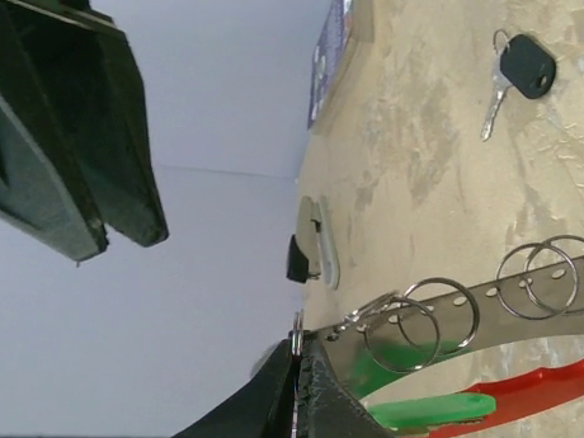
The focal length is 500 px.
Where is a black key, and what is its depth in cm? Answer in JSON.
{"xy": [527, 65], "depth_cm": 25.6}
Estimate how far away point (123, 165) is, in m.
0.18
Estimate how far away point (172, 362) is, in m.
0.70
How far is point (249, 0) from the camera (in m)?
0.67
